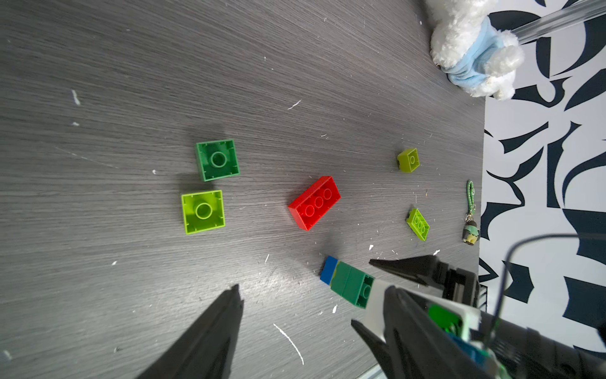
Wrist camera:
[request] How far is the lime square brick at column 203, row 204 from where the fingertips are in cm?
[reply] 13.1 centimetres
